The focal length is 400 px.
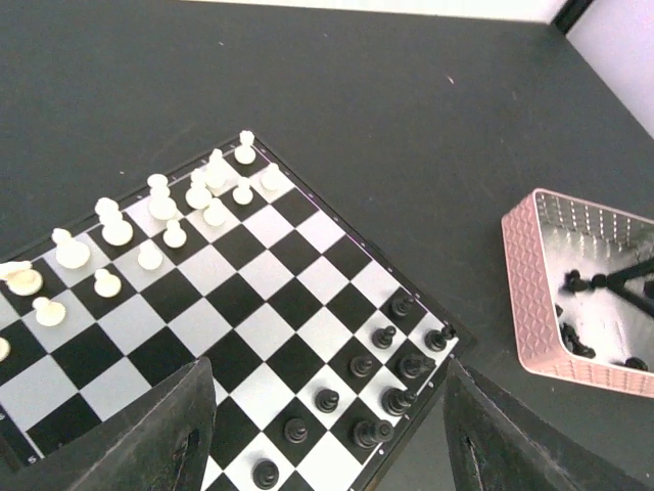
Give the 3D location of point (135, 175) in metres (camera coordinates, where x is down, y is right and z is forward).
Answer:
(-0.063, -0.166, 0.343)

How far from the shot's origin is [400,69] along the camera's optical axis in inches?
20.38

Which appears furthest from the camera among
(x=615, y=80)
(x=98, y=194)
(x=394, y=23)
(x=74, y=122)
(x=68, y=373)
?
(x=615, y=80)

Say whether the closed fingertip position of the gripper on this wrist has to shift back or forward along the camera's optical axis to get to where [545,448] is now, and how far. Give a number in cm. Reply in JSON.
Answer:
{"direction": "back", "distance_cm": 3.9}

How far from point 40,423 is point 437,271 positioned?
0.316m

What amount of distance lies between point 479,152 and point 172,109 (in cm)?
34.4

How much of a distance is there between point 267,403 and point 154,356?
80 millimetres

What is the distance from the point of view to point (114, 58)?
1.325 ft

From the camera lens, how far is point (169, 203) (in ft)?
1.011

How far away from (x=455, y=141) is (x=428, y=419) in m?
0.317

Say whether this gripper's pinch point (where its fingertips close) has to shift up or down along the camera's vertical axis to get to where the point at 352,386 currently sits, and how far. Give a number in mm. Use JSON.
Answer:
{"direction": "down", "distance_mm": 65}

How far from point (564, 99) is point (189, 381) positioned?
67.7cm

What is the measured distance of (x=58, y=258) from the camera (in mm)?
271

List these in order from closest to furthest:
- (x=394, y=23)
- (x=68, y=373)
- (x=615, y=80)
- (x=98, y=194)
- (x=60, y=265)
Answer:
(x=68, y=373), (x=60, y=265), (x=98, y=194), (x=394, y=23), (x=615, y=80)

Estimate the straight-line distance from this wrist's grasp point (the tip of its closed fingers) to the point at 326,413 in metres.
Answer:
0.191

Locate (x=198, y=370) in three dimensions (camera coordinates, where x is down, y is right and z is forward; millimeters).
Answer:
(27, -28, 87)

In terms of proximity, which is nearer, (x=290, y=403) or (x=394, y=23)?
(x=290, y=403)

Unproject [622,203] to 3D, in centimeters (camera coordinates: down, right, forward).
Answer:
(-5.7, 37.1, 49.9)

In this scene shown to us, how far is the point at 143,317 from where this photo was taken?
27.3 cm

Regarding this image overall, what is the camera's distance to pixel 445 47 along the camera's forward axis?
57.4 cm

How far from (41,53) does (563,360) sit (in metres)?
0.545

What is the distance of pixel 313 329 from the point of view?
299mm

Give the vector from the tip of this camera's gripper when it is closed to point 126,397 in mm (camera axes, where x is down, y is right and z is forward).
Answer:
(60, -127, 152)

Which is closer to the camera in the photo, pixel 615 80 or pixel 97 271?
pixel 97 271

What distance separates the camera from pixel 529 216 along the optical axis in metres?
0.381

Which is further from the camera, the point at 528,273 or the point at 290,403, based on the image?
the point at 528,273

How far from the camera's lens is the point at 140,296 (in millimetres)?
279
